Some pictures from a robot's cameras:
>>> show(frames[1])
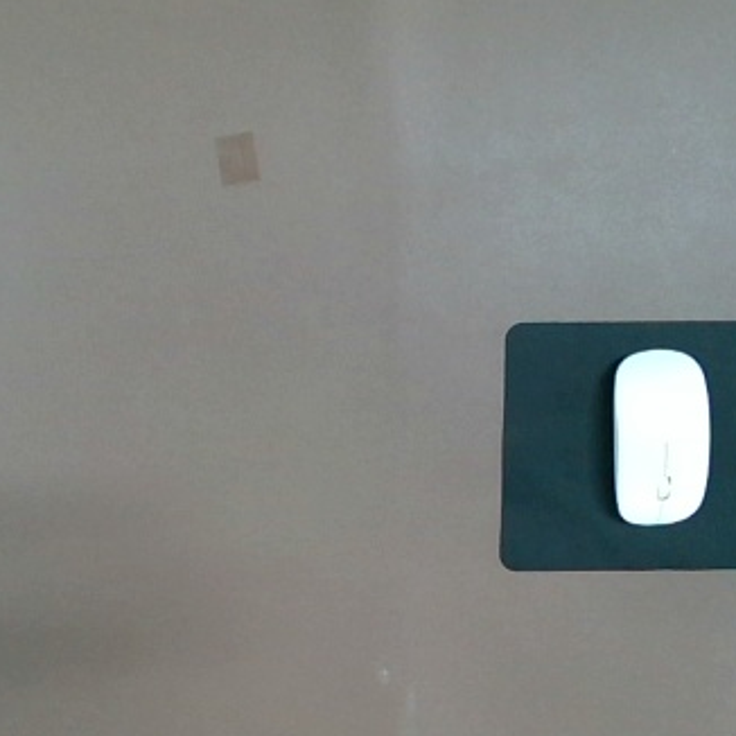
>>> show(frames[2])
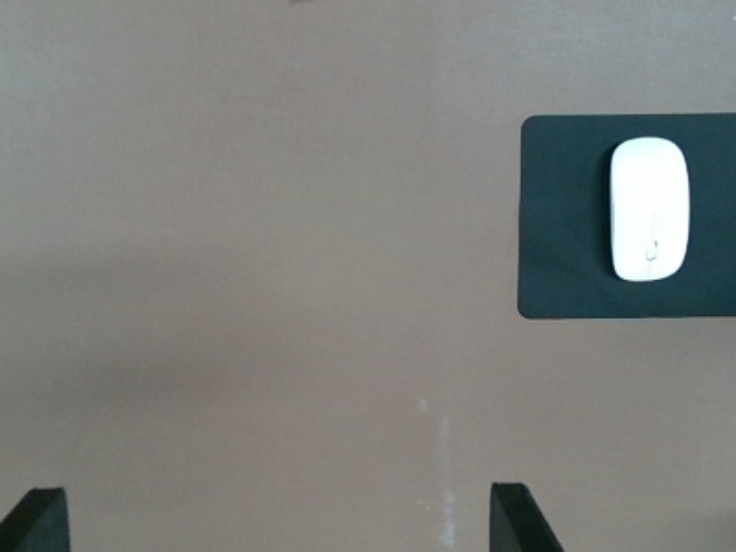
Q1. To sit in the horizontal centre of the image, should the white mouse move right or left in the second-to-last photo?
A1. Left

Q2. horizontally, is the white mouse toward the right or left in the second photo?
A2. Right

